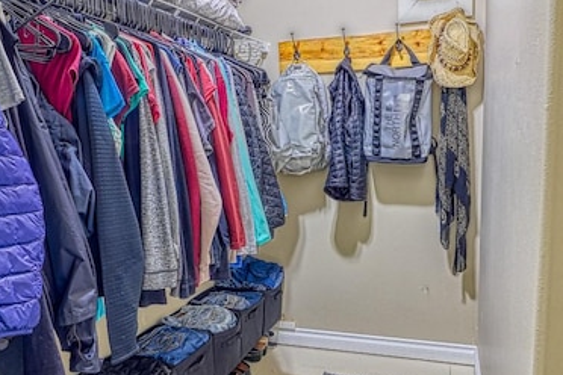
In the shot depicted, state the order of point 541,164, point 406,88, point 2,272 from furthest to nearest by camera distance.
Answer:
1. point 406,88
2. point 2,272
3. point 541,164

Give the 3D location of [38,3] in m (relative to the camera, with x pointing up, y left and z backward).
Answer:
(0.50, 0.66, -1.31)

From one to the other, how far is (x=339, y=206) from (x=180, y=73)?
4.15 ft

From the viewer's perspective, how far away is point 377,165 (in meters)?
2.39

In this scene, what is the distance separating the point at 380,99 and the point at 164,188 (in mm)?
1303

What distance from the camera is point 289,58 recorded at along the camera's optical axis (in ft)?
8.14

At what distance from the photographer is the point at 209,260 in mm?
1497

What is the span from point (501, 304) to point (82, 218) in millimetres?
1156

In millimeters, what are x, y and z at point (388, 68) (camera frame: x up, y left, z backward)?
(597, -544, -2228)

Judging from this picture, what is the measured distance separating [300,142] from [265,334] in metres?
1.04

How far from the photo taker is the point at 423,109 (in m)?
2.17

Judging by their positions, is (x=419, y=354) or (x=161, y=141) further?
(x=419, y=354)

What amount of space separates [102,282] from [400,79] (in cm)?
166

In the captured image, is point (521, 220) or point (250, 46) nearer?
point (521, 220)

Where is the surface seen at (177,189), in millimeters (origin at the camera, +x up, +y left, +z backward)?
(-9, 314, -1418)

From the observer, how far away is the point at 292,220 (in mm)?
2607

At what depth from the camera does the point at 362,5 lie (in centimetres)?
233

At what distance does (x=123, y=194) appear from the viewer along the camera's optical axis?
1.18 meters

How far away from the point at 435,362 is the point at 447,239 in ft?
2.26

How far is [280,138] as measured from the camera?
240cm

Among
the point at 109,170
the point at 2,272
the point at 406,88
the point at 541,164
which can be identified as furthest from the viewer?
the point at 406,88

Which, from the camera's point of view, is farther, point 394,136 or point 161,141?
point 394,136

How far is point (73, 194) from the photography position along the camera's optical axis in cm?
107
